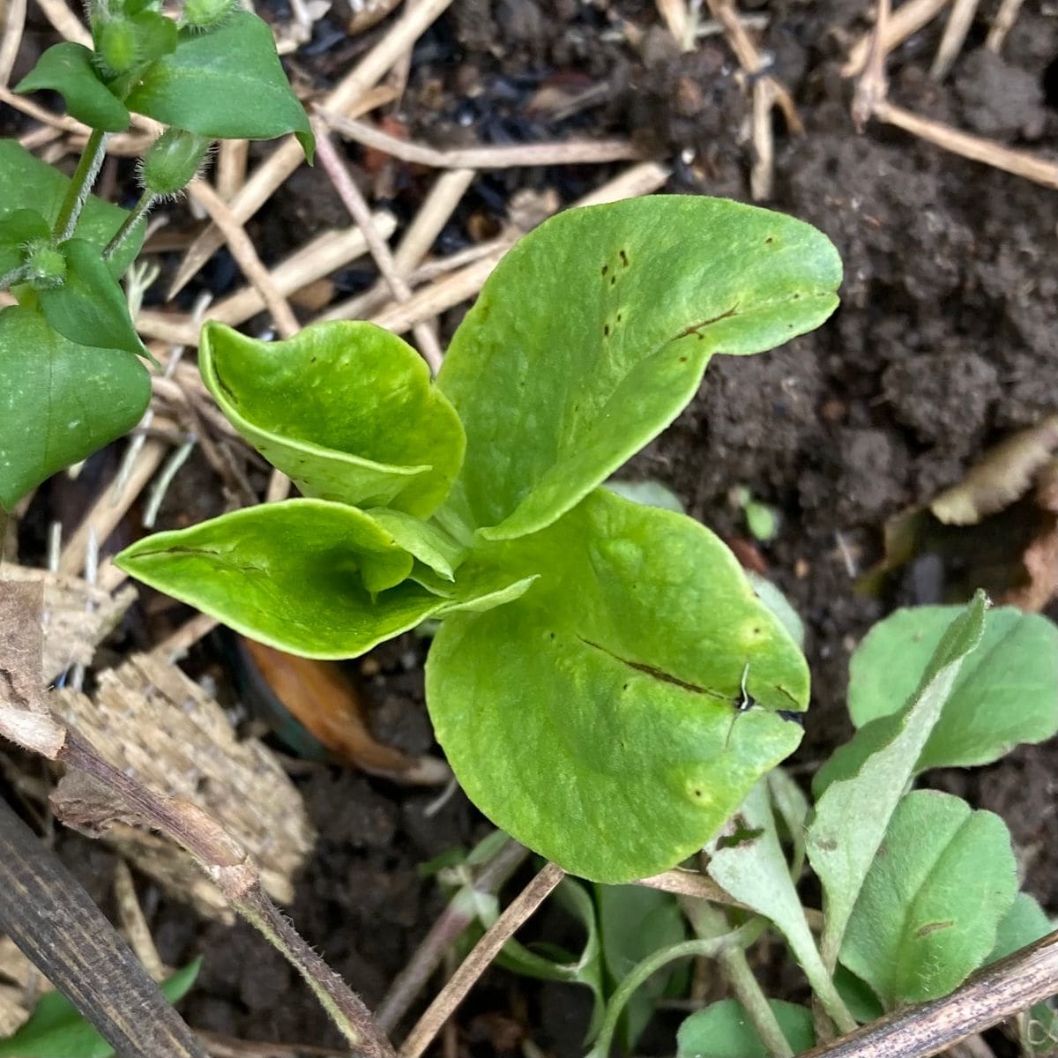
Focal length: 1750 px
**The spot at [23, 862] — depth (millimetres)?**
I'd estimate 195 millimetres.

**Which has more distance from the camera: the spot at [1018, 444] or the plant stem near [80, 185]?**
Looks like the spot at [1018, 444].

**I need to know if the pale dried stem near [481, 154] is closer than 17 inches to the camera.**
Yes.

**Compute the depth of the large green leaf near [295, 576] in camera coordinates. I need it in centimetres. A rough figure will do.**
Somewhere near 19 centimetres.

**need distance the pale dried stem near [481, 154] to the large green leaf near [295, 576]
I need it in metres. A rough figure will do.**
About 0.08 metres apart.

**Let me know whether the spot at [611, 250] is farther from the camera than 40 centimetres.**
No.

